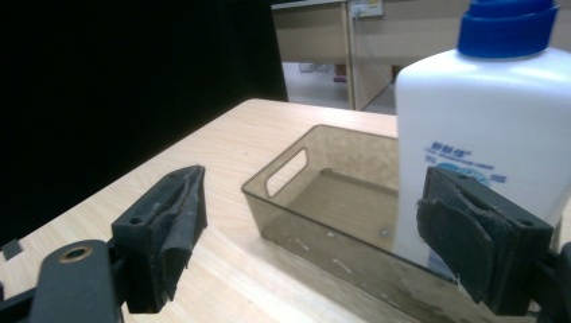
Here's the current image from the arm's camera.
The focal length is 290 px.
Input: how far apart the surface at (447, 279) and the tray at (303, 195)
(in mm) Reply in plain English.
Output: Somewhere around 228 mm.
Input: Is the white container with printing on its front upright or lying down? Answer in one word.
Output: Upright
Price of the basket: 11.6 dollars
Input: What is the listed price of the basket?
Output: 11.6 dollars
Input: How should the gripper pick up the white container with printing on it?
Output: Grip its sides firmly and lift straight up.
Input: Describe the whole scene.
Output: Two dark gripper fingers reach over a light wood tabletop. A white bottle with a blue top is by a see-through brownish basket, with a black area on the left and more furniture in the background.
